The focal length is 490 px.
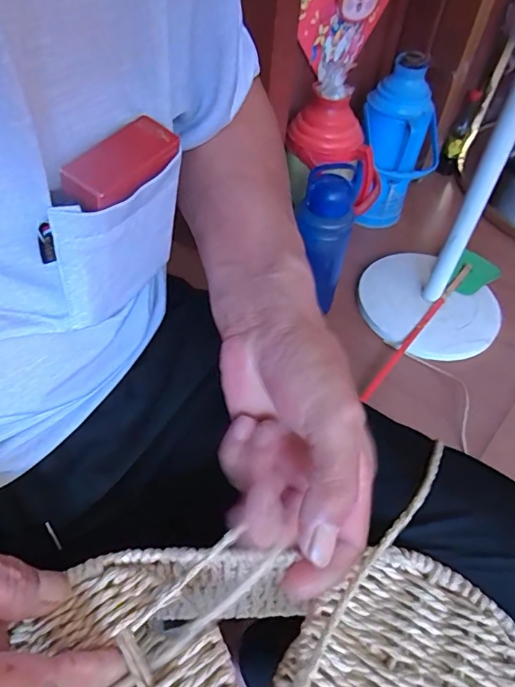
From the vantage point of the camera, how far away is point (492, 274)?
110.1cm

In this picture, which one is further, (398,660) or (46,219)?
(398,660)

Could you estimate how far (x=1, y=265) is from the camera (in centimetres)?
21.9

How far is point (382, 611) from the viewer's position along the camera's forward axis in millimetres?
258

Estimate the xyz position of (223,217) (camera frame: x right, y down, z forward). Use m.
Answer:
(-0.022, -0.081, 0.312)

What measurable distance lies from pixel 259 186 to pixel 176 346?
0.133m

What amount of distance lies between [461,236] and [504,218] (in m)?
0.406

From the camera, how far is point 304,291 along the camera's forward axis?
27.6 cm

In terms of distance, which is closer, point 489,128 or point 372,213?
point 372,213

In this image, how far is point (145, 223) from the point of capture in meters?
0.246

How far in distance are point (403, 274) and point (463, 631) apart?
94.2 cm

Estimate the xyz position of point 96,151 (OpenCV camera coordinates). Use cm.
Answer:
(-7.3, -8.7, 22.0)

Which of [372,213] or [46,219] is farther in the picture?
[372,213]

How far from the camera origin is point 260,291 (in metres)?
0.278

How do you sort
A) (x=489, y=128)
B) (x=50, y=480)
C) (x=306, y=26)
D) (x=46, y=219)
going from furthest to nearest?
1. (x=489, y=128)
2. (x=306, y=26)
3. (x=50, y=480)
4. (x=46, y=219)

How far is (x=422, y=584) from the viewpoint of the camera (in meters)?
0.267

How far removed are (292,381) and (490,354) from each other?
89.0cm

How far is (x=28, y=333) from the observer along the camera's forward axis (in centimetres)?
25.6

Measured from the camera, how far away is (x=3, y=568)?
215mm

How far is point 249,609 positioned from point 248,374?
176 millimetres

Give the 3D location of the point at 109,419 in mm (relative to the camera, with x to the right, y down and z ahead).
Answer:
(-98, 50, 321)

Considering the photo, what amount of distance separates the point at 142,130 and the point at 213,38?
0.095 metres

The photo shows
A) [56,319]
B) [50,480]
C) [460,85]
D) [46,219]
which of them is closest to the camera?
[46,219]
